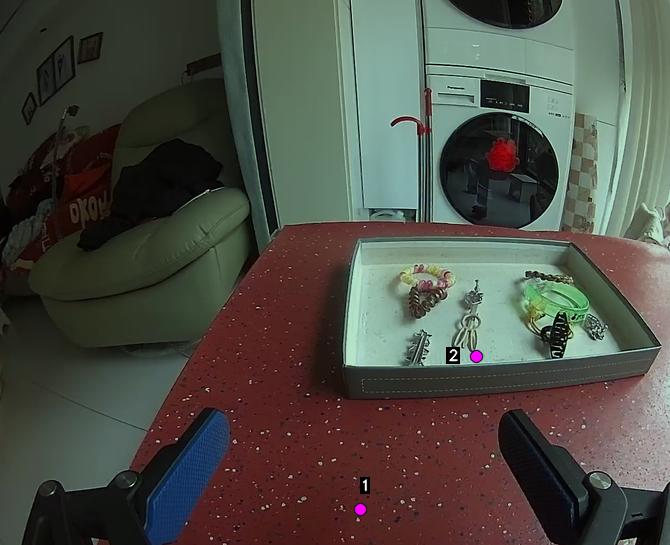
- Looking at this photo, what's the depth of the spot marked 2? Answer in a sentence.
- In this image, the depth of the spot marked 2 is roughly 250 millimetres.
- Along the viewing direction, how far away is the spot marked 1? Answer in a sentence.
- From the viewpoint of this photo, the spot marked 1 is 157 millimetres away.
